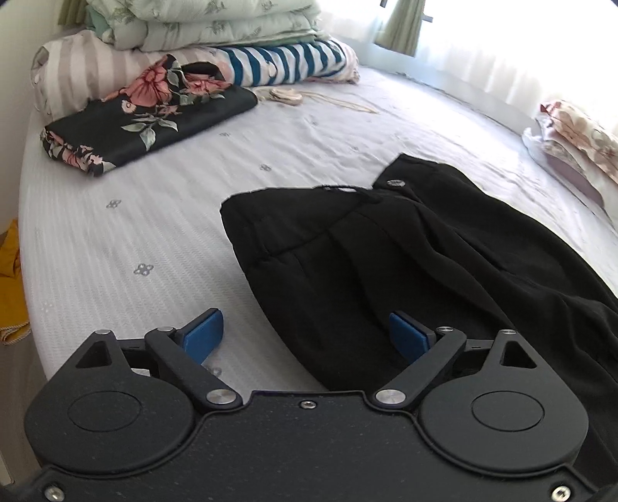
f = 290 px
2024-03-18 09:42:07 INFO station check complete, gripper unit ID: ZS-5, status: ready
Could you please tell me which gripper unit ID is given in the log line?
ZS-5
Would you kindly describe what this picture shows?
A black gripper with blue pads is in front of a black garment on a bed with a pale patterned sheet, with folded bedding and a folded black floral cloth further back and a bright curtained window behind.
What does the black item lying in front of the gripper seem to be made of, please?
Soft woven fabric
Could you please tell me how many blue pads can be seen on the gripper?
There are two blue pads on the gripper.
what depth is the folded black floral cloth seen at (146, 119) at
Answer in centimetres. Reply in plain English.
From the viewpoint of this photo, the folded black floral cloth seen at (146, 119) is 28.8 centimetres away.
